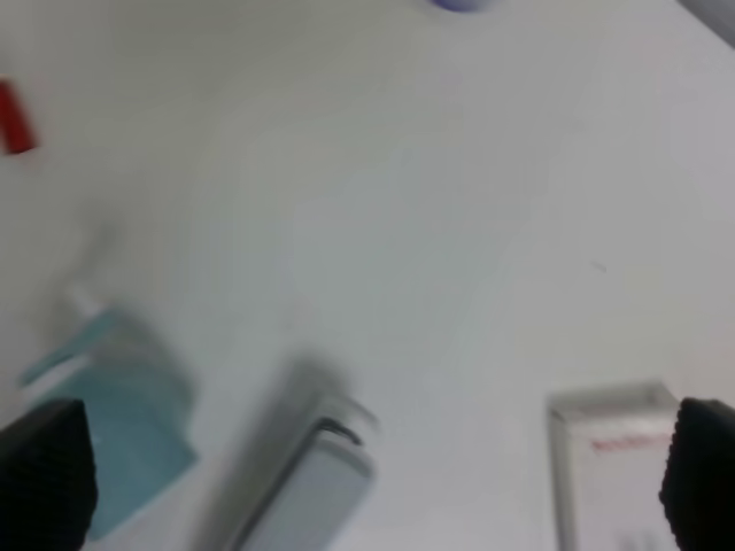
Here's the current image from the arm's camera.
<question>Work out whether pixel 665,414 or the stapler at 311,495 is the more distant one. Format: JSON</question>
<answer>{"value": "pixel 665,414"}</answer>
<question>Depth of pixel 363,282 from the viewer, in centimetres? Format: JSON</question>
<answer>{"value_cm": 41.7}</answer>
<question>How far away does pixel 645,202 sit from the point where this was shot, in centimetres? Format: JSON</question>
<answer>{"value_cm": 43.7}</answer>
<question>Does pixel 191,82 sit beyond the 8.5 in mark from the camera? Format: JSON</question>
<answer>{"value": true}</answer>
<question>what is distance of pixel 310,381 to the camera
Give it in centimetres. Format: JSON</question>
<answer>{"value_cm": 41.2}</answer>
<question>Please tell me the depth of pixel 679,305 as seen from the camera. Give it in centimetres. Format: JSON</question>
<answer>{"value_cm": 43.9}</answer>
